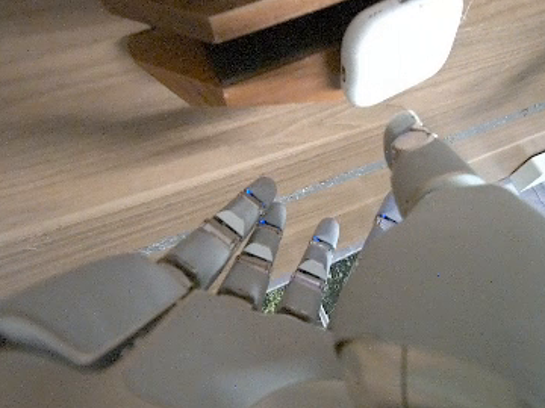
Prompt: Let me know the depth of the bracket near (235,18). Answer in centimeters.
Response: ~15.1 centimeters

Prompt: Depth reading at pixel (146,236), in centimeters?
Response: ~32.3 centimeters

Prompt: Which one's further back, pixel (46,148) or pixel (330,141)?
Response: Pixel (330,141)

Prompt: For this image, determine the depth of pixel (344,136). Answer in centimeters.
Response: ~32.8 centimeters

Prompt: What distance is pixel (350,166) from the camera at, in centimeters?
Response: ~38.2 centimeters

Prompt: what depth is pixel (74,132) at
Answer in centimeters.
Response: ~20.9 centimeters

Prompt: What's the z-distance of pixel (56,46) from the camera, in centimeters?
Response: ~17.1 centimeters

Prompt: Estimate, in the real 3D scene, the distance from pixel (330,141) to the bracket near (235,18). Answer in centimeters.
Response: ~18.9 centimeters

